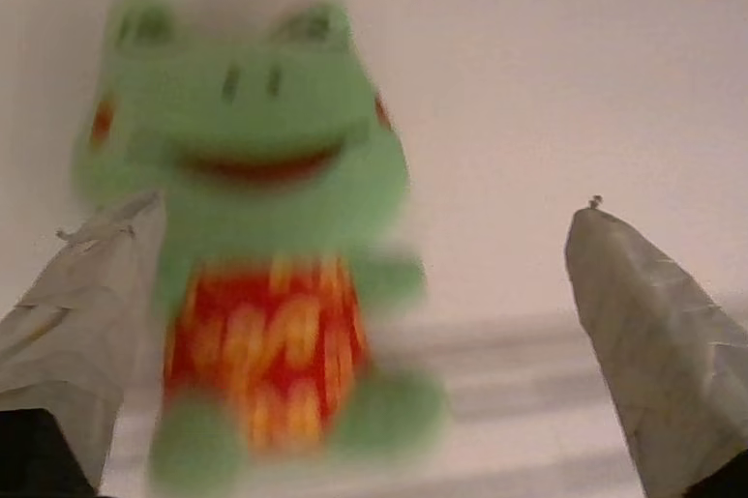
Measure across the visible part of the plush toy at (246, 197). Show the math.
True size ≈ 15.0 cm
Edges: (209, 38), (306, 454)
Size in pixels = √((306 - 209)² + (454 - 38)²) = 427 px
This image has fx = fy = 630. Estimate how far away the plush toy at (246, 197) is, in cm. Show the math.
Distance = focal length · true size / size in pixels = 630 · 15.0 / 427 = 22.1 cm
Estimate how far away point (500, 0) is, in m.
0.342
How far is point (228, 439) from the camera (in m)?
0.207
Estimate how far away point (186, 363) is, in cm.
21.4
